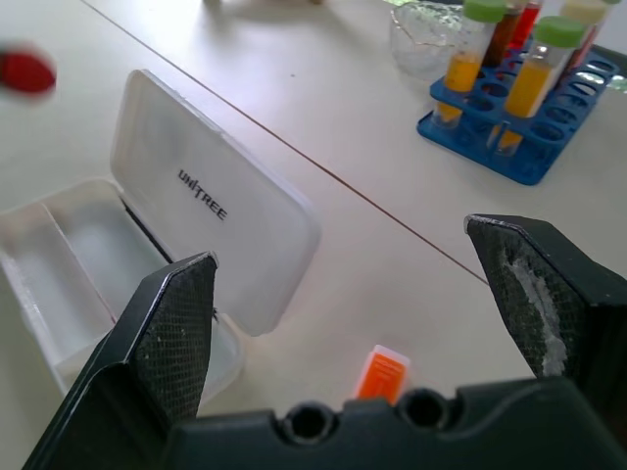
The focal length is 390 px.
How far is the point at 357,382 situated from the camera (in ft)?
0.77

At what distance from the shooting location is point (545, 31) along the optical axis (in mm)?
295

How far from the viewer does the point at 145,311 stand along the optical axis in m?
0.07

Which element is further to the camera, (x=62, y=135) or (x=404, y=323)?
(x=62, y=135)

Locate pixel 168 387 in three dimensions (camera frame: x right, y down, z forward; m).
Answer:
(-0.025, 0.028, 0.070)

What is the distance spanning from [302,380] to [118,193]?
202mm

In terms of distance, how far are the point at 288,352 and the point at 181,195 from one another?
12.1 centimetres

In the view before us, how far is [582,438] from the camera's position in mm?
42

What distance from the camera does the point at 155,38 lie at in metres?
0.48

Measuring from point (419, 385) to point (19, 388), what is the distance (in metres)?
0.23

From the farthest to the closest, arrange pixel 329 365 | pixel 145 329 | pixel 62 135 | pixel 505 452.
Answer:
pixel 62 135
pixel 329 365
pixel 145 329
pixel 505 452

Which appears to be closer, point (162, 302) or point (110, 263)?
point (162, 302)

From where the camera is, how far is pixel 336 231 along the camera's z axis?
0.31 metres

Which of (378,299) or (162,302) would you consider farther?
(378,299)

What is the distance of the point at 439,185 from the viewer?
368 millimetres

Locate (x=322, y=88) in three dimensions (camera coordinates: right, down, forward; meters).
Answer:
(0.017, -0.173, 0.457)

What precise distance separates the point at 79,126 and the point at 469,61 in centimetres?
36.1

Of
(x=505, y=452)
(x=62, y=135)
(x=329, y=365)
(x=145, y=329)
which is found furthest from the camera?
(x=62, y=135)

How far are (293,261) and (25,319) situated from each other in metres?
0.16

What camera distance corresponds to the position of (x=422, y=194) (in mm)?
356

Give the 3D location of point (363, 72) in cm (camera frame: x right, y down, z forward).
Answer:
(7.1, -20.7, 49.3)

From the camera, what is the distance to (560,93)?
390mm
